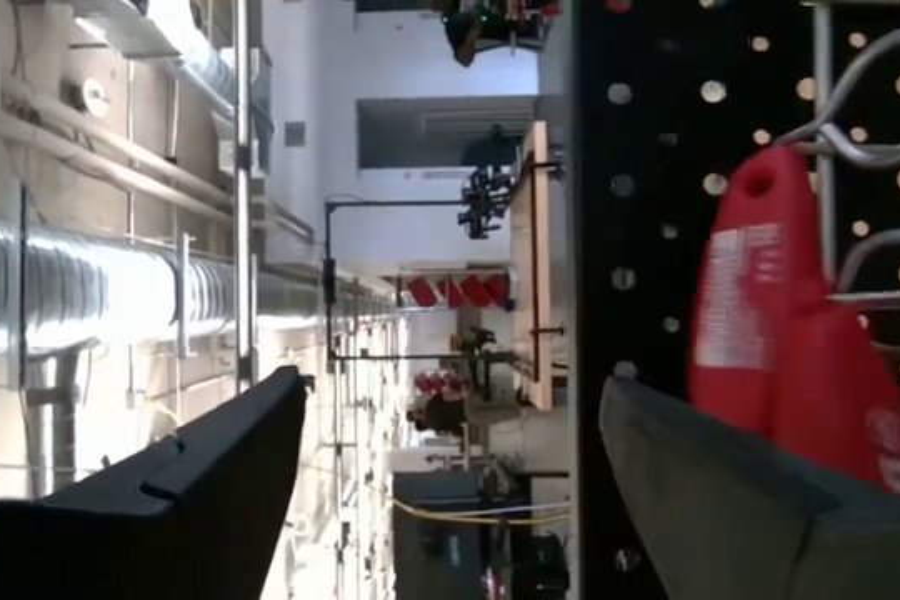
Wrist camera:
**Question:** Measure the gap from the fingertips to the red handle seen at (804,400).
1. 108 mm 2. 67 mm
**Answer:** 2

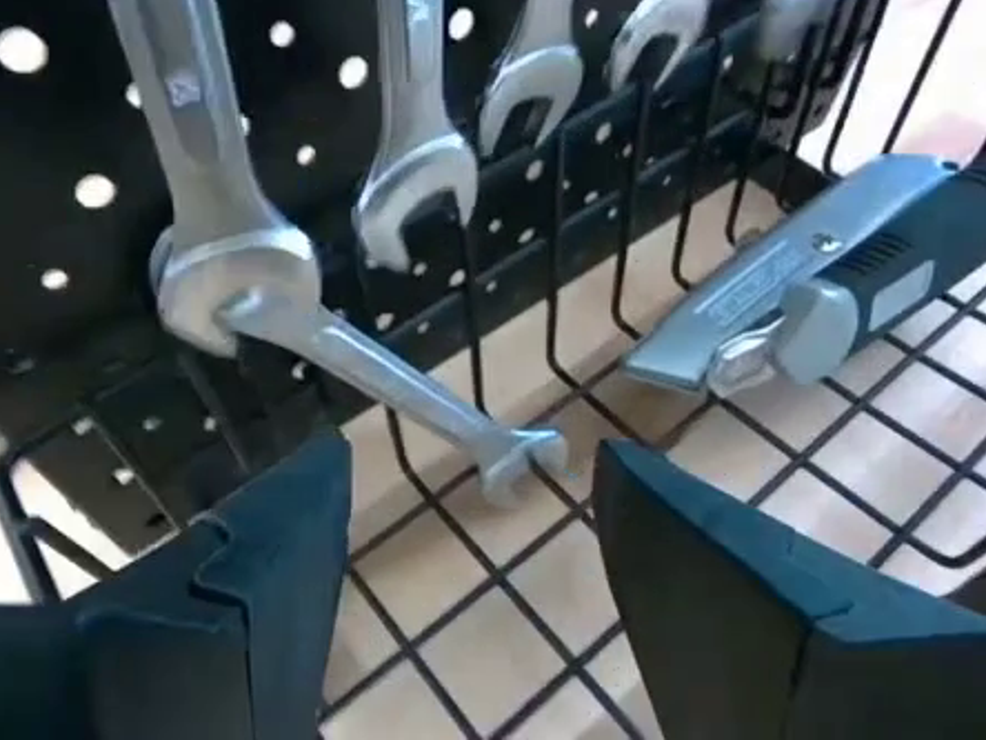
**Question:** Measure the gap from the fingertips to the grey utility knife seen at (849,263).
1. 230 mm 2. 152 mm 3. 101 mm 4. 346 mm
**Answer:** 2

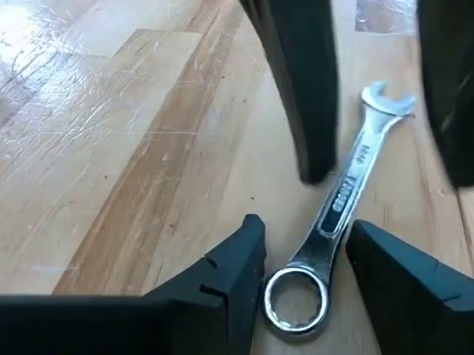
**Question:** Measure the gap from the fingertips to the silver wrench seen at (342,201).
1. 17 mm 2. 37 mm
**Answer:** 1

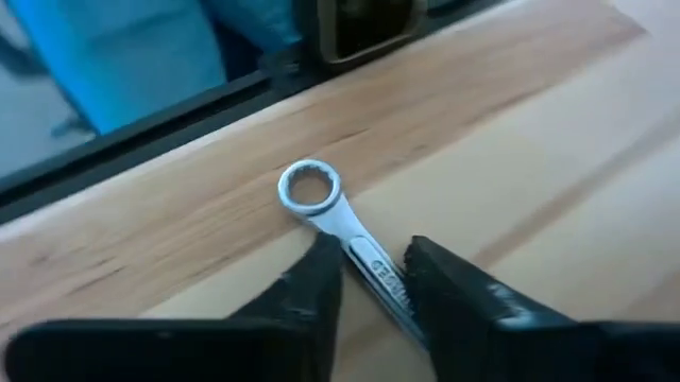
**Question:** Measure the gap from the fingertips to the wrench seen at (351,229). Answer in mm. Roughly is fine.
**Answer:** 13 mm

